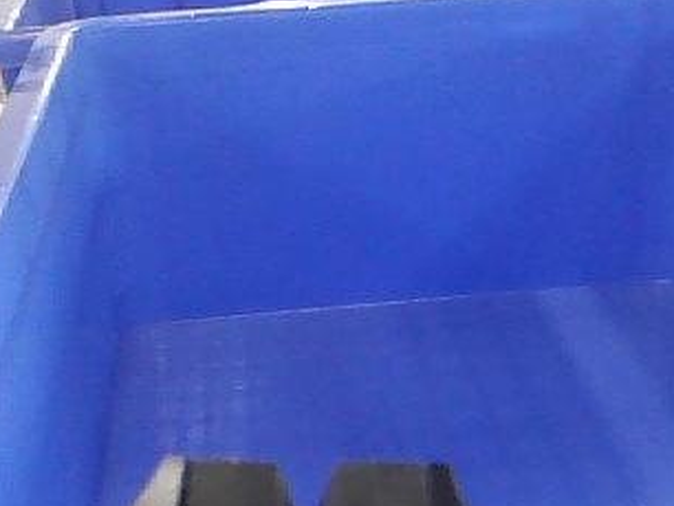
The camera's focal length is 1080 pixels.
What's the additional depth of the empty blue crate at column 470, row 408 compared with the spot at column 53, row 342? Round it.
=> It's 0.12 m deeper.
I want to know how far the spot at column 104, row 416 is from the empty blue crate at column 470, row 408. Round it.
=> Close to 0.16 m.
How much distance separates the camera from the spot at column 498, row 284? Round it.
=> It's 0.57 m away.
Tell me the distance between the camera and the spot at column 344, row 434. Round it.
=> Roughly 0.47 m.
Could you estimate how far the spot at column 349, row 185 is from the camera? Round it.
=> It's roughly 0.54 m from the lens.
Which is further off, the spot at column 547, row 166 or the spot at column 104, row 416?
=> The spot at column 547, row 166 is more distant.
